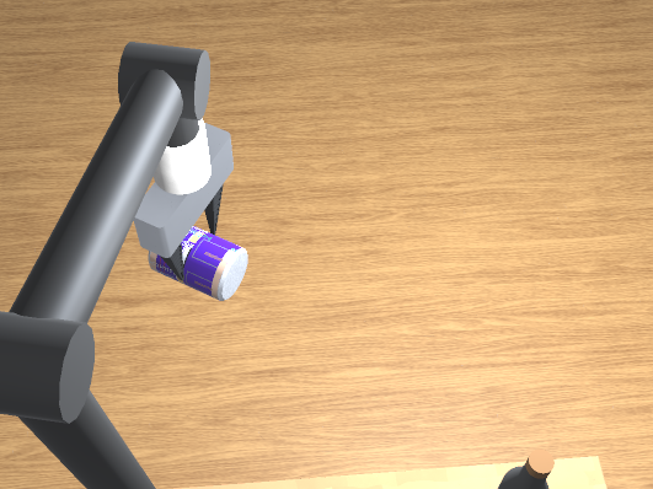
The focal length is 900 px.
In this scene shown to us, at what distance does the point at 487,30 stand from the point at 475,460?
1379 millimetres

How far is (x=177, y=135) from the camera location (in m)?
0.927

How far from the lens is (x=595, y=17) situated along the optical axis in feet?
9.155

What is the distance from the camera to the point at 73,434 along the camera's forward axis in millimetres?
688

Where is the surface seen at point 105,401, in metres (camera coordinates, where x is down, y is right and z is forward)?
(0.352, -0.497, 2.016)

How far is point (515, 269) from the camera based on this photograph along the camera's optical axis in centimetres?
224.7

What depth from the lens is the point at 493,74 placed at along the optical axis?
264.0 cm

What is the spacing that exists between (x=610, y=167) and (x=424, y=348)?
2.539ft

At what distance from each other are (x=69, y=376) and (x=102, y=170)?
0.681 feet

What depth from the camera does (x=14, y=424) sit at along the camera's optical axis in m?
1.979

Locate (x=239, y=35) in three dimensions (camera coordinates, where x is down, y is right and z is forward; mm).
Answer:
(-628, -262, 2713)

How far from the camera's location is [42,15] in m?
2.744

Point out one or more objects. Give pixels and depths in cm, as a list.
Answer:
- can [207,264]: 112.6 cm

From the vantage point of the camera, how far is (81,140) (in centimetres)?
245.9
